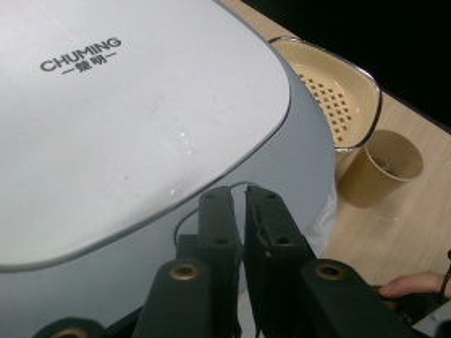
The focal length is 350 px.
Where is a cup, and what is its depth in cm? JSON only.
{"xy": [374, 173], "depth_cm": 39.2}
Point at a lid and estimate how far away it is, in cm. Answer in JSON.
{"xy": [59, 112], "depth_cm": 13.7}
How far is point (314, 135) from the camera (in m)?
0.152
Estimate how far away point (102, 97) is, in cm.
14.4
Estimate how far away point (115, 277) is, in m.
0.108
